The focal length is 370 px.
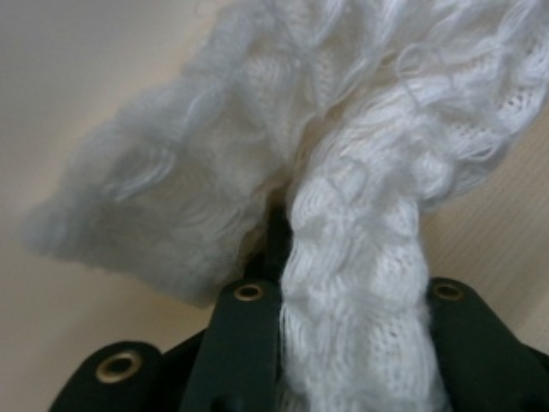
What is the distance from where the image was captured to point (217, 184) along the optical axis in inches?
3.31

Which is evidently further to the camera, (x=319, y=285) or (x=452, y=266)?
(x=452, y=266)

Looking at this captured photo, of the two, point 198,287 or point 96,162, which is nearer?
point 96,162

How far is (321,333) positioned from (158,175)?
4.5 centimetres

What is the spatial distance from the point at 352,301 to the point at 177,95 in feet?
0.17

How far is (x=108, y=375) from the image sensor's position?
0.06 meters

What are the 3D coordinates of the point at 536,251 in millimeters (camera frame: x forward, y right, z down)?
(129, 95, 17)

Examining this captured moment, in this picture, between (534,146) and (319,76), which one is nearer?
(319,76)

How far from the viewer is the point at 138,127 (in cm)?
7.5

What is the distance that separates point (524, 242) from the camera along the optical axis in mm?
132

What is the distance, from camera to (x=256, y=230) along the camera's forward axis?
0.312ft

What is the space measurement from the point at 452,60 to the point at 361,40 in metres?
0.02

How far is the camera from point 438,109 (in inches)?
3.08

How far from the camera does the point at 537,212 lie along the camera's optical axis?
5.31 inches

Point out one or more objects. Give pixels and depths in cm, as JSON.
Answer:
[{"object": "cloth", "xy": [343, 258], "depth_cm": 7.0}]

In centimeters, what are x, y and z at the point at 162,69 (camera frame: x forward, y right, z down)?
(21.1, -6.2, -7.6)

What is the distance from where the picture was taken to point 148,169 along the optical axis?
0.08 metres
